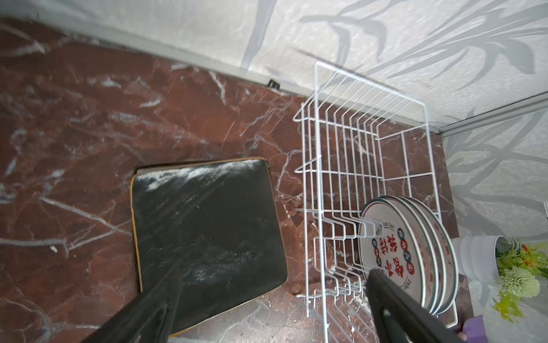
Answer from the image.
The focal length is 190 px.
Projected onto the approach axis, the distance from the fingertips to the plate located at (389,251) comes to 19.5 cm.
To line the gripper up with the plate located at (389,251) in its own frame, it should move 22.1 cm to the right and 20.1 cm down.
